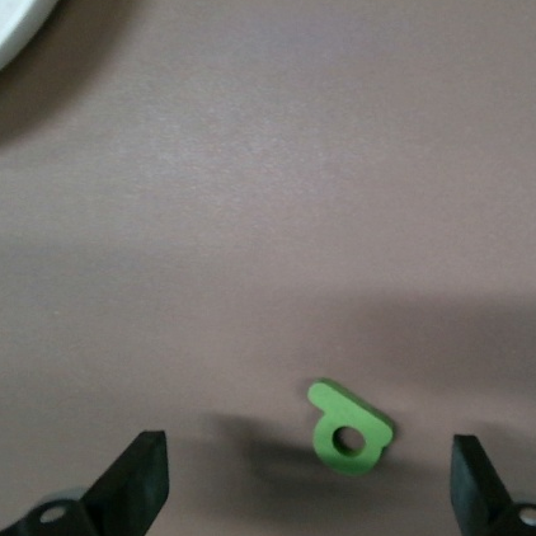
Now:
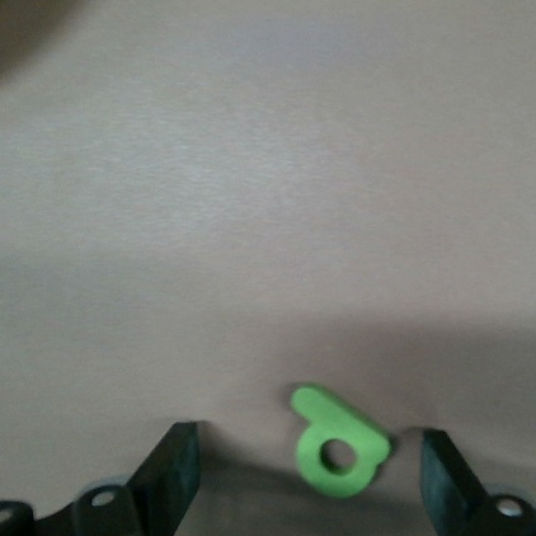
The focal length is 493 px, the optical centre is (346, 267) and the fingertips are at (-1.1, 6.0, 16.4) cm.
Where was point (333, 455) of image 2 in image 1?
[344, 439]
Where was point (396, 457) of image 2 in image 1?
[401, 441]
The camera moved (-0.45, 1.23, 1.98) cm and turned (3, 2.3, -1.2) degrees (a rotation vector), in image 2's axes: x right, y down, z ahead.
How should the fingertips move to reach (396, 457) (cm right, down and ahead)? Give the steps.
In image 1: (401, 441)
Lens distortion: small
Corrected for the turn = (401, 441) rotated by (-3, -2.3, 1.2) degrees = (378, 471)
Shift in x = 378 - 396 = -18 px
Pixels from centre = 378 - 346 = 32 px
Depth = (focal length × move right - pixels from centre × move ahead) / shift = (493 × (-0.45) - 32 × 1.98) / (-18) = (-221.85 - 63.36) / (-18) = -285.21 / (-18) = 15.8 cm
Right of the camera = (x - centre x) × depth / focal length = (396 - 346) × 15.8 / 493 = 1.6 cm
Down from the camera = (y - centre y) × depth / focal length = (457 - 267) × 15.8 / 493 = 6.1 cm
Offset = (right, down, depth) - fingertips = (1.6, 6.1, 15.8) - (-1.1, 6.0, 16.4) = (2.7, 0.1, -0.6) cm
Would closing now pinch that exact spot? maybe
